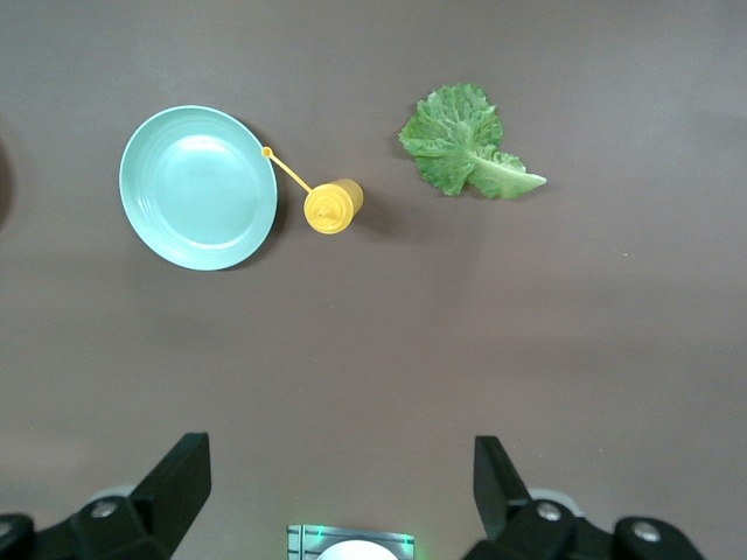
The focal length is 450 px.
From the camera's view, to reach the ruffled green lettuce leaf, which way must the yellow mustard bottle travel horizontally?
right
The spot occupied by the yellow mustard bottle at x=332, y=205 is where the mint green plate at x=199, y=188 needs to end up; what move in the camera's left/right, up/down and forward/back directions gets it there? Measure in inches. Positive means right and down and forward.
[7, 2, -6]
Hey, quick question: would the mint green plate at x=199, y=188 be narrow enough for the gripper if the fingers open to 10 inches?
yes
